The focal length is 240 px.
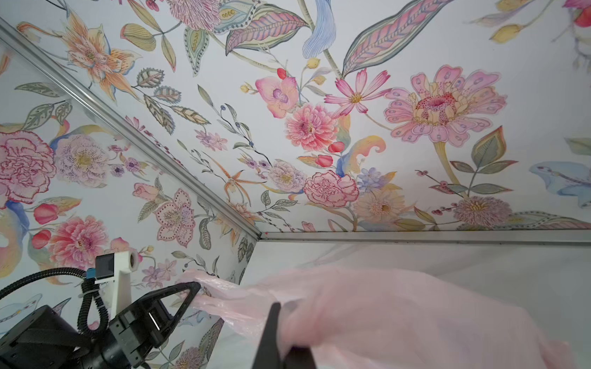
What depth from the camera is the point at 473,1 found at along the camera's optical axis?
0.269 m

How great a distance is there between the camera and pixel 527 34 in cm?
27.8

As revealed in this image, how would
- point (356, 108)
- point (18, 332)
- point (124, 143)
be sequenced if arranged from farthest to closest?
point (124, 143)
point (356, 108)
point (18, 332)

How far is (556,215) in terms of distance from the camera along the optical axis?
0.453 m

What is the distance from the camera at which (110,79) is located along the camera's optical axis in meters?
0.544

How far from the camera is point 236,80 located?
0.445 m

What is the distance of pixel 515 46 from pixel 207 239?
0.862m

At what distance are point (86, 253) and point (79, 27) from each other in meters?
0.495

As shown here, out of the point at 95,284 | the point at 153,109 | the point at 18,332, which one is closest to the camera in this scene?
the point at 18,332

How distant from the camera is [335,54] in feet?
1.171

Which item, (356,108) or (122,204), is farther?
(122,204)

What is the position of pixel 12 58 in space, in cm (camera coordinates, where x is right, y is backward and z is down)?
(-67.1, -51.0, -27.9)

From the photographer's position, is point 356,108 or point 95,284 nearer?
point 95,284

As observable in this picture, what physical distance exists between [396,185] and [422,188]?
0.050 m

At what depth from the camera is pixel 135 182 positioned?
0.683 m

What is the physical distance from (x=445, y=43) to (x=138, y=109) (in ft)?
2.213

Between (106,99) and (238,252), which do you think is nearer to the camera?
(106,99)

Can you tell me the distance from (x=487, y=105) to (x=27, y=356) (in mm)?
645

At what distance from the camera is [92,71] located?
538 mm

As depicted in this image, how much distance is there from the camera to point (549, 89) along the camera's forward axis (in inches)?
12.34

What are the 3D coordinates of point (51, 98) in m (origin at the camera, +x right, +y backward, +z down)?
(-0.621, -0.557, -0.204)

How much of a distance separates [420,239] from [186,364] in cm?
77.6

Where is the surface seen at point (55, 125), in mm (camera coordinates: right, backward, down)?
(-609, -559, -140)
